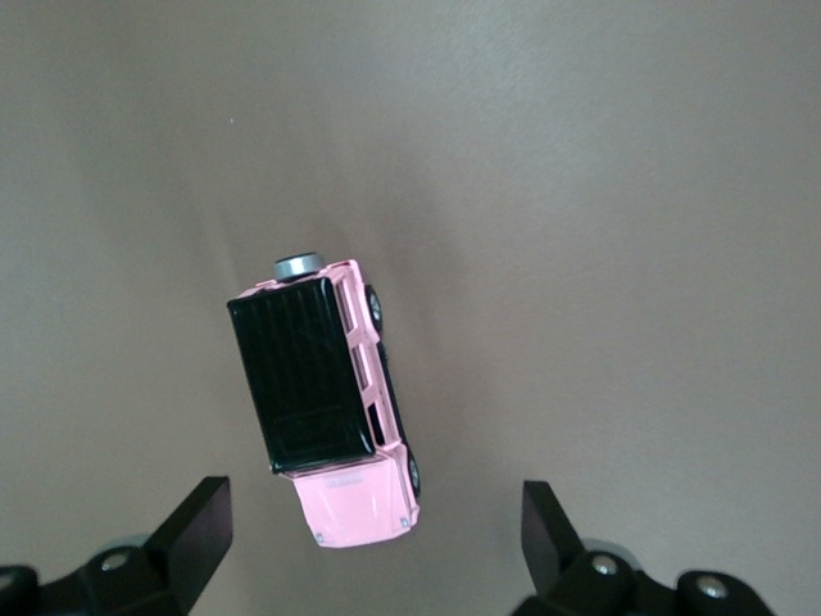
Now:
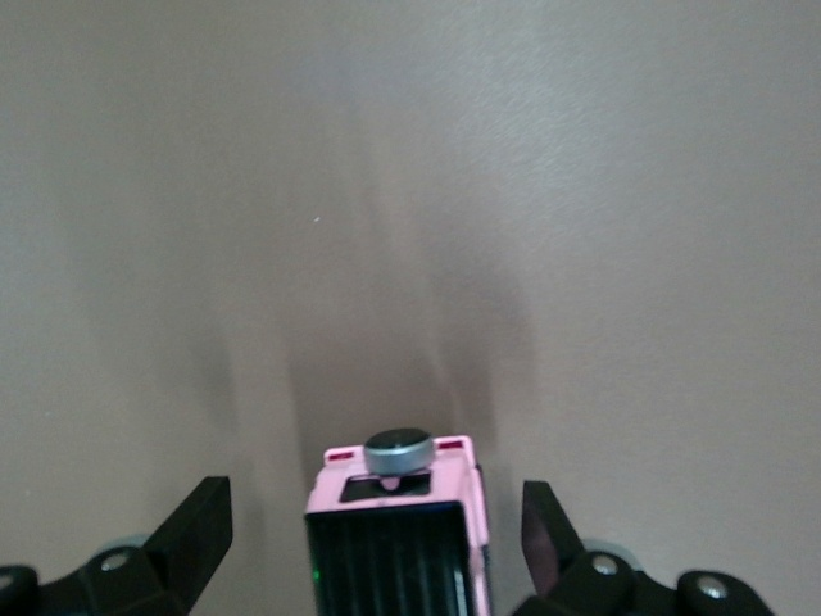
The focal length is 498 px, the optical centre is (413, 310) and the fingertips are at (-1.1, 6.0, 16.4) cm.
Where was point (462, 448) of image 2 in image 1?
[348, 266]
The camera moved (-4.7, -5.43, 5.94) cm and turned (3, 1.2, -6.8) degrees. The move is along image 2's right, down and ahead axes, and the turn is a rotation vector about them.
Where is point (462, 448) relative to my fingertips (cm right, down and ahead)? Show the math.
In image 1: (348, 266)
Lens distortion: small
With the camera's turn undone = (348, 266) rotated by (-3, -1.2, 6.8) degrees = (342, 284)
Disparity in y = 284 - 448 = -164 px
Pixels from centre = 284 - 310 = -26 px
Depth = (focal length * move down - pixels from centre * move ahead) / disparity = (498 * (-5.43) - (-26) * 5.94) / (-164) = (-2704.14 - (-154.44)) / (-164) = -2549.7 / (-164) = 15.5 cm
Right of the camera = (x - centre x) * depth / focal length = (462 - 413) * 15.5 / 498 = 1.5 cm
Down from the camera = (y - centre y) * depth / focal length = (448 - 310) * 15.5 / 498 = 4.3 cm
From the fingertips = (right, down, depth) - fingertips = (1.5, 4.3, 15.5) - (-1.1, 6.0, 16.4) = (2.6, -1.7, -0.9) cm
Between the fingers? maybe
